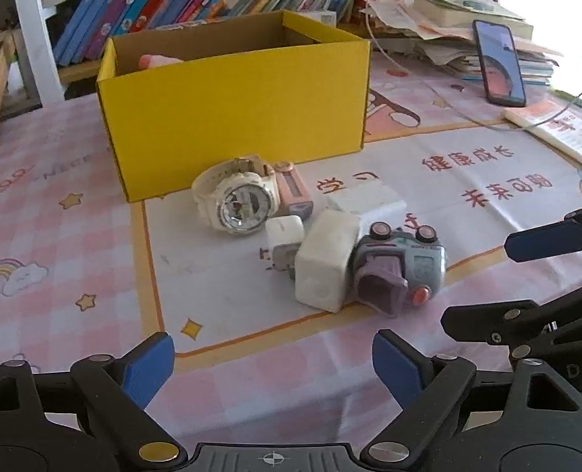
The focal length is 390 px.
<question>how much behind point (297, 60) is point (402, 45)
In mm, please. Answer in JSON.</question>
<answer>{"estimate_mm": 386}</answer>
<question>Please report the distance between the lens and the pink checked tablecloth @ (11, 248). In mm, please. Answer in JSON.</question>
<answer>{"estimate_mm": 289}</answer>
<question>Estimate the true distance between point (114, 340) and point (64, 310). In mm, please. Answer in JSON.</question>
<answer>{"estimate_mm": 52}</answer>
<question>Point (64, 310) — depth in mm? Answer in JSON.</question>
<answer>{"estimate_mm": 242}</answer>
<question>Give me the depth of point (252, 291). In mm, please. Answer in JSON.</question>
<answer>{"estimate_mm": 258}</answer>
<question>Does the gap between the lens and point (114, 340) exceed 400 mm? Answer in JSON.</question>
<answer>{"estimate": false}</answer>
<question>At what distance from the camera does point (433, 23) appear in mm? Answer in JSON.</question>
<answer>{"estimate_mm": 576}</answer>
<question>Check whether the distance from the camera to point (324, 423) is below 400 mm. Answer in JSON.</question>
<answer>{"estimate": true}</answer>
